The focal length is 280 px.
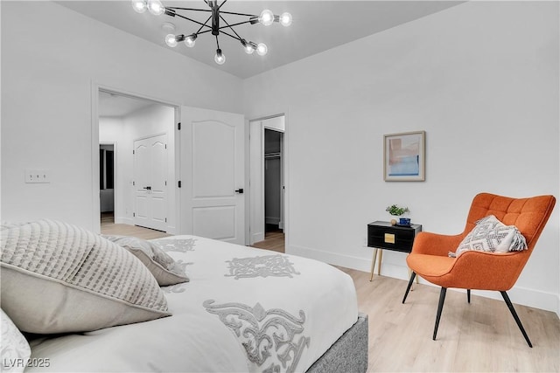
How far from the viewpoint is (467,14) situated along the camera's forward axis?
2658 millimetres

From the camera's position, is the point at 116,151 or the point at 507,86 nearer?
the point at 507,86

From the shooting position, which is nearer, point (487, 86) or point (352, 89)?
point (487, 86)

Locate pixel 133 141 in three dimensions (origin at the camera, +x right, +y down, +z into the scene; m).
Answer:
(-3.38, -1.05, 6.43)

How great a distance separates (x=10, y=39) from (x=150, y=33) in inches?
49.1

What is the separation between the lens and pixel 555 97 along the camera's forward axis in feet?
7.49

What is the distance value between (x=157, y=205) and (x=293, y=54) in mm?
4036

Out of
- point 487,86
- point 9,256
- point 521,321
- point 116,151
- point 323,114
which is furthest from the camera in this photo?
point 116,151

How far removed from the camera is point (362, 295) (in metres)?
2.62

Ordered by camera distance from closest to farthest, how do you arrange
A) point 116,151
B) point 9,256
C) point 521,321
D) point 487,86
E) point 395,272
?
point 9,256 < point 521,321 < point 487,86 < point 395,272 < point 116,151

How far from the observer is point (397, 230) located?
9.15ft

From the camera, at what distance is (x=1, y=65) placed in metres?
2.37

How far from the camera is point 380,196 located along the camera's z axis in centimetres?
319

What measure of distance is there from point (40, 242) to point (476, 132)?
316 centimetres

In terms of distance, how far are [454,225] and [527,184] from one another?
0.67m

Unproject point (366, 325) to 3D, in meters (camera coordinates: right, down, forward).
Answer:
(0.46, 0.74, 1.49)

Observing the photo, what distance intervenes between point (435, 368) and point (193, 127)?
11.8ft

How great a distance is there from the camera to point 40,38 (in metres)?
2.58

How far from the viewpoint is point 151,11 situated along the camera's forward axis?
174 centimetres

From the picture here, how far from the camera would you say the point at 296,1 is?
2650mm

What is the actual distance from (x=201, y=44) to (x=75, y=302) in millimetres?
3474

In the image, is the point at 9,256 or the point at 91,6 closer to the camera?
the point at 9,256

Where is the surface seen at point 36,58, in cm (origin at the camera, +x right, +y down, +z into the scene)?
(-223, -118, 256)
